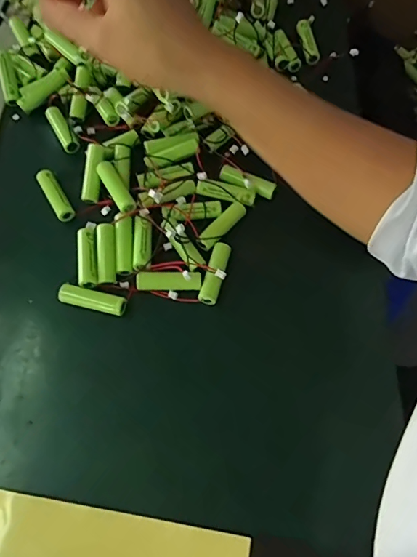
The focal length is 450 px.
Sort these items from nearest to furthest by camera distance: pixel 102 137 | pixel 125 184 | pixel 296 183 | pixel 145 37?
pixel 145 37 < pixel 296 183 < pixel 125 184 < pixel 102 137

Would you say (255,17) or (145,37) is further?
(255,17)

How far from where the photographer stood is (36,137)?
0.425m

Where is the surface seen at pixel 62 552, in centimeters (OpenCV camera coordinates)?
(-8.9, 16.8, 27.4)

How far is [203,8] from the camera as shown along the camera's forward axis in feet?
1.421

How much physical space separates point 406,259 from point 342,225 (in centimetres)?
5.3

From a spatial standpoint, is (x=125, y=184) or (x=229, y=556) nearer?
(x=229, y=556)

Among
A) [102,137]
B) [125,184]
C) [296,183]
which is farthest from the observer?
[102,137]

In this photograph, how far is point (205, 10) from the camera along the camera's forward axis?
1.427 ft

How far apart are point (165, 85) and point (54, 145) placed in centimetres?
17.9

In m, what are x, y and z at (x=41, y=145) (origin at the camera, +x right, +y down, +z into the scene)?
(-0.157, -0.125, 0.421)

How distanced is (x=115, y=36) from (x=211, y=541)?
12.39 inches

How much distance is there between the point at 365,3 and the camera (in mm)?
672

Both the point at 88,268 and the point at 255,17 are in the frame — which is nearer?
the point at 88,268

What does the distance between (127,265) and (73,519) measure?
0.178m

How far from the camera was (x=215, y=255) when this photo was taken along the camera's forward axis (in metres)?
0.358

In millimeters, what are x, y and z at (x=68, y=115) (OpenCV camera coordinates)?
(-132, -153, 420)

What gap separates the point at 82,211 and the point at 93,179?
28mm

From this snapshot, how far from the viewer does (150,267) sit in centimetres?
34.6

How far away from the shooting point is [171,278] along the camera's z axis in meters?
0.348

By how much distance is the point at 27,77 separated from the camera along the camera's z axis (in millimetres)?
438

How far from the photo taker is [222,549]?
0.274 meters
